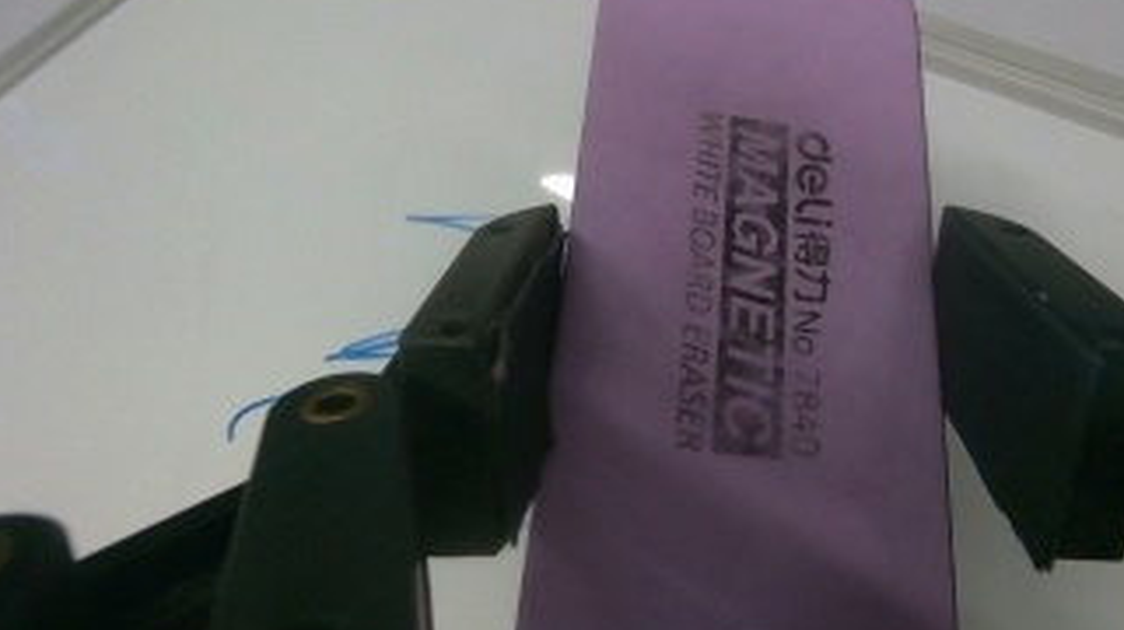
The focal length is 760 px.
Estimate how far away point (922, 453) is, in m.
0.085
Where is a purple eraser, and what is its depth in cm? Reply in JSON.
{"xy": [740, 512], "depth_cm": 8.2}
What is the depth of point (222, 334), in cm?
19.7
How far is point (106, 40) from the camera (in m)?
0.267
